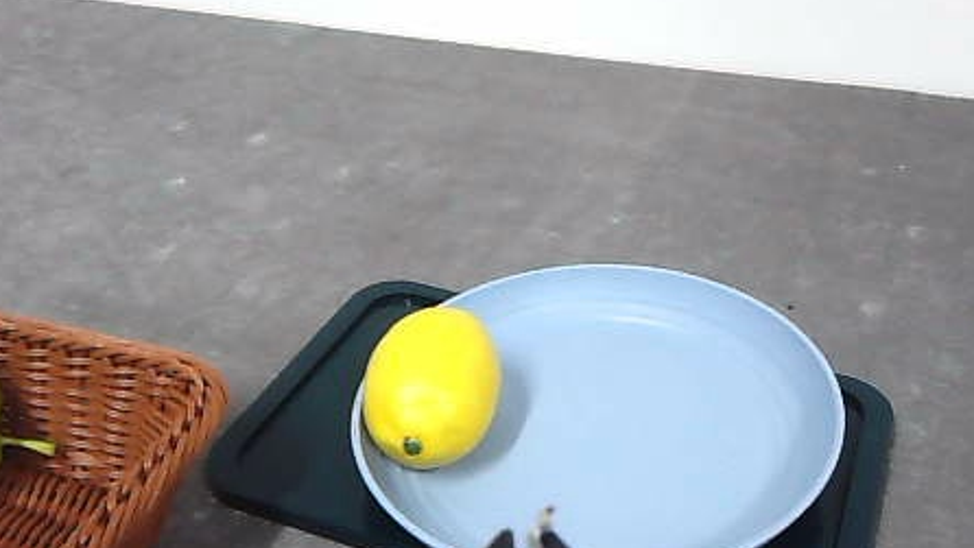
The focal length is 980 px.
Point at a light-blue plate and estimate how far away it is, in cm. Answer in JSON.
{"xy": [671, 413], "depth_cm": 42.5}
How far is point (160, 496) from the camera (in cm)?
33.3
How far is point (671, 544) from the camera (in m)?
0.37
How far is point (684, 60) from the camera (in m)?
0.75
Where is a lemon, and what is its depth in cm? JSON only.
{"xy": [433, 374], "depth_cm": 37.9}
